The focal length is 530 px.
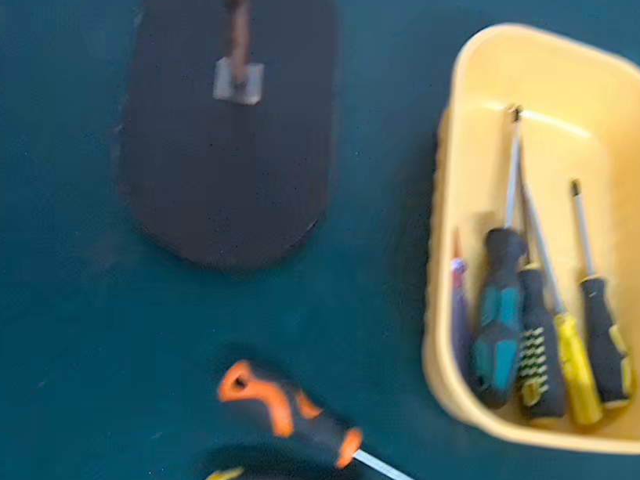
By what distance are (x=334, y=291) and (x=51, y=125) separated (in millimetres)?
183

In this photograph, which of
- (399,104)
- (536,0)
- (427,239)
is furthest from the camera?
(536,0)

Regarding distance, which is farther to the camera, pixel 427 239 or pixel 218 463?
pixel 427 239

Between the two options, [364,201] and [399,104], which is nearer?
[364,201]

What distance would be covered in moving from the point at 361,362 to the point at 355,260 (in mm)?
61

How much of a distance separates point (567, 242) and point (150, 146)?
0.275 m

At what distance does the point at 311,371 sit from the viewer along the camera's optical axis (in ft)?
1.016

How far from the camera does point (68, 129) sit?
34.6 centimetres

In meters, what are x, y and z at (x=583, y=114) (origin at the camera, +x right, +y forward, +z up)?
(0.197, 0.371, 0.088)

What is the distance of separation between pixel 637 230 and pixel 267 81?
0.876 feet

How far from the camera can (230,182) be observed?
1.067ft

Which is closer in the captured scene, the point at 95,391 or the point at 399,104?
the point at 95,391

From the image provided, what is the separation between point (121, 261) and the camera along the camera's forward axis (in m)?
0.322

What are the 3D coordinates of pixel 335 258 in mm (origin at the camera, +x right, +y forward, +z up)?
(13, 335, -12)

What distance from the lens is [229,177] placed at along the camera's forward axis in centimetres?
32.7

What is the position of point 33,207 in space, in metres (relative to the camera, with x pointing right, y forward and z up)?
(-0.151, 0.328, 0.014)

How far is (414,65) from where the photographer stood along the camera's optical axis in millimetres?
393

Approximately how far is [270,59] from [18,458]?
0.248 metres

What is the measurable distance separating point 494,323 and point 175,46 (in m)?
0.248

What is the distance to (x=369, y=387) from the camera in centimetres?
30.9

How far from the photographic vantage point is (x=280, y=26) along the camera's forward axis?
14.40 inches

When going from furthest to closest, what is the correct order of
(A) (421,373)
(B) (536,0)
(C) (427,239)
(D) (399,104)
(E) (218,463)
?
(B) (536,0), (D) (399,104), (C) (427,239), (A) (421,373), (E) (218,463)

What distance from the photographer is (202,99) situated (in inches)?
13.45
